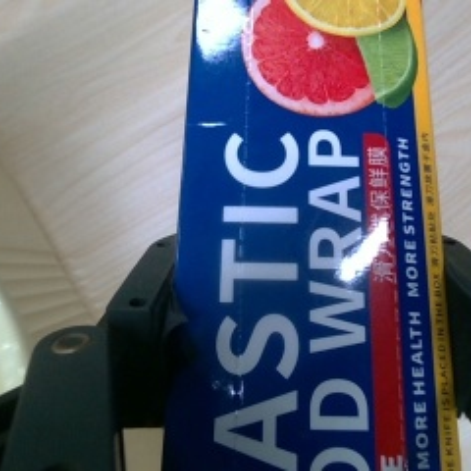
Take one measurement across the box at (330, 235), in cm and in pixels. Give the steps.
True size ≈ 5.4 cm
Opposite edges: (177, 235), (440, 235)
Size in the image = 440 − 177 = 263 px
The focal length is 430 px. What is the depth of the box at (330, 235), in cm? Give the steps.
Depth = focal length × true size / size in the image = 430 × 5.4 / 263 = 8.8 cm
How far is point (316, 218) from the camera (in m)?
0.09
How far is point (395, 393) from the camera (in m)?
0.08
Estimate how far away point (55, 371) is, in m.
0.06
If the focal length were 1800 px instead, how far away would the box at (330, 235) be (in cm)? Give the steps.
Depth = focal length × true size / size in the image = 1800 × 5.4 / 263 = 37.0 cm
